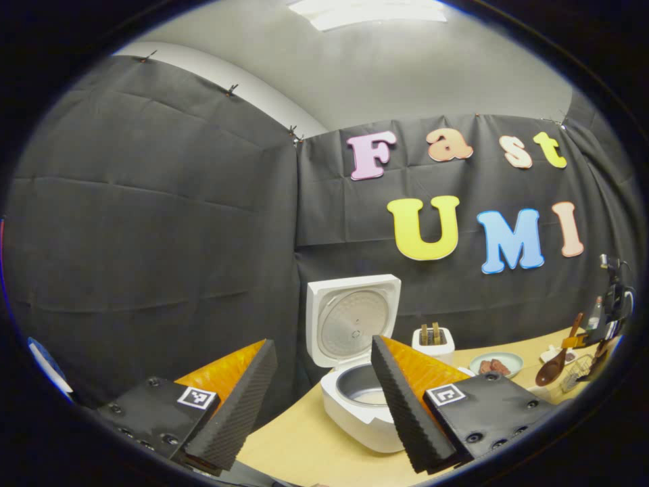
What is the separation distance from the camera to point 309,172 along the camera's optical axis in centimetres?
135.4

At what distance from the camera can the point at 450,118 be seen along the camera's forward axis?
94.3 centimetres

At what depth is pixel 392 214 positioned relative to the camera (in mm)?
1036

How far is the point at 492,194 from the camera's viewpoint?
800 millimetres

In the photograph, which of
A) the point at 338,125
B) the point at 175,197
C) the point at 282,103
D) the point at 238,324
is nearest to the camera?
the point at 175,197

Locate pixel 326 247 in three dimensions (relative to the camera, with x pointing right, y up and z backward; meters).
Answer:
(0.009, -0.027, -1.181)

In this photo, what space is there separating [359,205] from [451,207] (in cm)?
48.4

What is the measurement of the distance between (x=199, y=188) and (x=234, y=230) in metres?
0.271

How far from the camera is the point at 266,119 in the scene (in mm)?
1179

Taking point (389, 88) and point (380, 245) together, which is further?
point (389, 88)

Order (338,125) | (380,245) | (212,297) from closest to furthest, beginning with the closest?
1. (212,297)
2. (380,245)
3. (338,125)

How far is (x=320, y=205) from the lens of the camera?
1255mm

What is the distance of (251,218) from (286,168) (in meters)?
0.529

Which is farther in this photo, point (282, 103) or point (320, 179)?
point (282, 103)

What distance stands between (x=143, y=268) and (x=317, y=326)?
579 mm

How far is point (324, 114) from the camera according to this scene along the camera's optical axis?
2.880 meters

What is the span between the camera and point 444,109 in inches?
82.44

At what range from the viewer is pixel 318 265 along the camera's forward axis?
1181mm

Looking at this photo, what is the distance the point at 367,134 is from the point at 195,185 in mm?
1069

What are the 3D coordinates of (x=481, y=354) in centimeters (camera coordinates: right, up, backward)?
(67.2, -52.7, -61.7)

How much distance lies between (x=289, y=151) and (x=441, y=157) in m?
0.998

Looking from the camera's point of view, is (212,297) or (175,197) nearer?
(175,197)

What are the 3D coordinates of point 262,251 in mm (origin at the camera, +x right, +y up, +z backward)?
(-312, -48, -1056)
